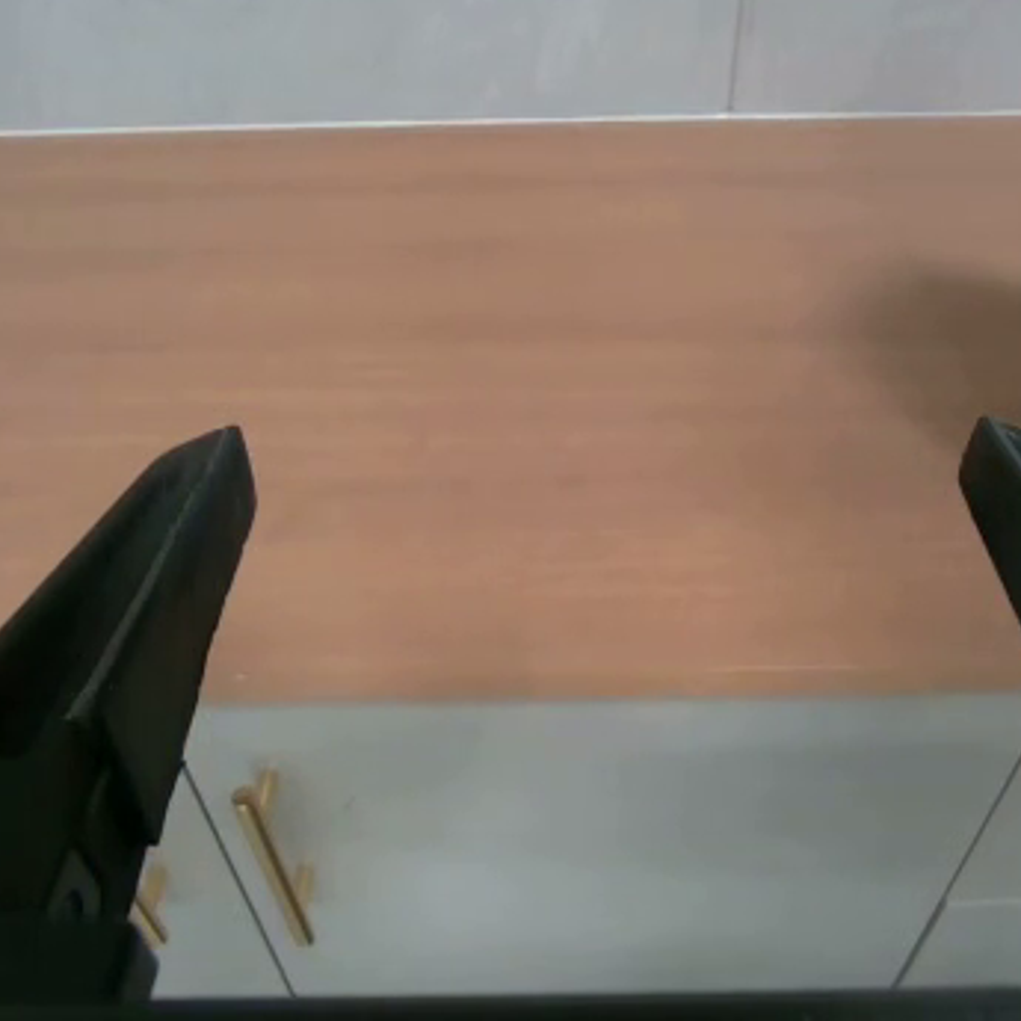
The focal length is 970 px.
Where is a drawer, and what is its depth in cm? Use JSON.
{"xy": [599, 844], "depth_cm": 45.7}
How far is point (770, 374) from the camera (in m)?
0.51
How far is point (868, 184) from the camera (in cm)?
70.1
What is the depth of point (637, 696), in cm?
35.7
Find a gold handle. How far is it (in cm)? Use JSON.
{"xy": [253, 800], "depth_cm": 40.1}
